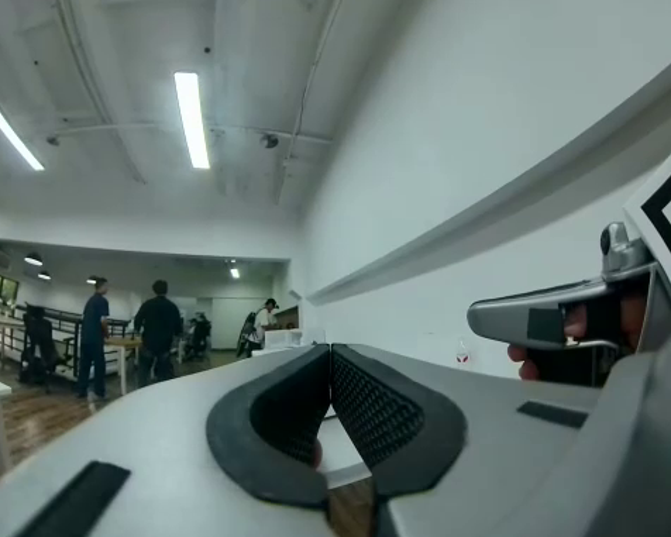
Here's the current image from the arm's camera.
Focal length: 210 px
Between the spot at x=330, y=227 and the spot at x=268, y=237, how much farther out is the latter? 3.7 ft
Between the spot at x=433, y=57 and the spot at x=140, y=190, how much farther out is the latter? 6.2 ft
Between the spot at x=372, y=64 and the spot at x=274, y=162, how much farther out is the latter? 4.4 ft
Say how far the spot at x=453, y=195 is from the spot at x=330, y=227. 4.9 ft
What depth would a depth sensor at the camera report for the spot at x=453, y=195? 2.7 ft
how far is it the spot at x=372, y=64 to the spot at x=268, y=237 9.0 ft
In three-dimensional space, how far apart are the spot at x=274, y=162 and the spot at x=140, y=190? 8.0 ft
